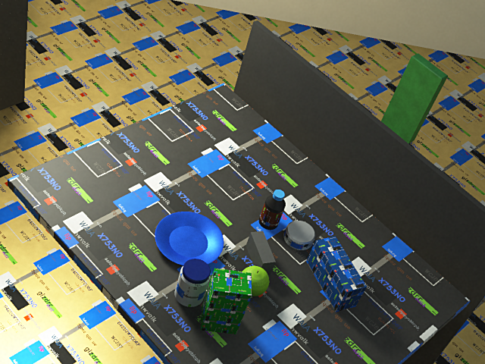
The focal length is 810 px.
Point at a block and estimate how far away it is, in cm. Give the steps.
Pixel: (261, 252)
Edges: (251, 232), (269, 274)
Size in the image = √((269 - 251)² + (274 - 232)²) = 46 px
True size ≈ 12.3 cm
Distance = focal length × true size / size in the image = 810 × 12.3 / 46 = 216.6 cm
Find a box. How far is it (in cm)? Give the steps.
Pixel: (336, 274)
Edges: (317, 240), (355, 306)
Size in the image = √((355 - 317)² + (306 - 240)²) = 76 px
True size ≈ 19.9 cm
Distance = focal length × true size / size in the image = 810 × 19.9 / 76 = 212.1 cm
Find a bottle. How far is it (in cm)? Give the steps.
Pixel: (272, 210)
Edges: (264, 206), (281, 213)
Size in the image = √((281 - 264)² + (213 - 206)²) = 18 px
True size ≈ 5.2 cm
Distance = focal length × true size / size in the image = 810 × 5.2 / 18 = 234.0 cm
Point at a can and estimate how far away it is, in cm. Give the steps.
Pixel: (299, 235)
Edges: (285, 228), (312, 242)
Size in the image = √((312 - 285)² + (242 - 228)²) = 30 px
True size ≈ 8.3 cm
Distance = focal length × true size / size in the image = 810 × 8.3 / 30 = 224.1 cm
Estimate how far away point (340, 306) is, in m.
2.116
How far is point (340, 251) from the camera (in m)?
2.153
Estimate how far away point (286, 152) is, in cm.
250.4
